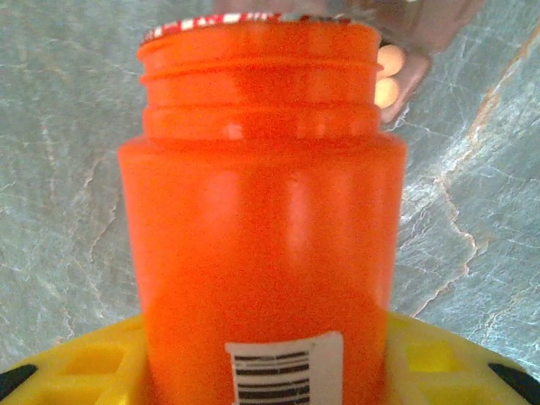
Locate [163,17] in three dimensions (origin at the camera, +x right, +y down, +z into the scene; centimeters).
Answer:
(-4.5, -8.1, 14.3)

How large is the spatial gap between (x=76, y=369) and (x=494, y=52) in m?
0.161

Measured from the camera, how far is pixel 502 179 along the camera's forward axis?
143 millimetres

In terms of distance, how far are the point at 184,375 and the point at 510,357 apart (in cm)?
21.1

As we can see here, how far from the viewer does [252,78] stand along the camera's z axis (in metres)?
0.047

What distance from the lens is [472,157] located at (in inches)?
5.56

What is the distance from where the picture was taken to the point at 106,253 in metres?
0.229

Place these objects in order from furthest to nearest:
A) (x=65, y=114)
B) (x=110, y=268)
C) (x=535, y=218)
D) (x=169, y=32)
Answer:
(x=110, y=268), (x=65, y=114), (x=535, y=218), (x=169, y=32)

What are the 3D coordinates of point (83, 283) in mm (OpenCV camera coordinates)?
(-139, 61, 252)

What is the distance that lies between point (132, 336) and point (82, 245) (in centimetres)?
18.7

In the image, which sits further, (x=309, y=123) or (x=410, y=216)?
(x=410, y=216)

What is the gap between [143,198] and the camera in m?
0.054

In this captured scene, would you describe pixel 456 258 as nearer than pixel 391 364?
No

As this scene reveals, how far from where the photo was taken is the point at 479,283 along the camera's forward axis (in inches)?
6.72

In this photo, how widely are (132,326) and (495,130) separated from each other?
5.87 inches

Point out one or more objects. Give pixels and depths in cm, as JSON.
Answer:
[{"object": "orange bottle", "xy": [262, 237], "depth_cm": 4.9}]

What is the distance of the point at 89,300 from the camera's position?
0.861ft

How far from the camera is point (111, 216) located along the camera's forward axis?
21.0 centimetres
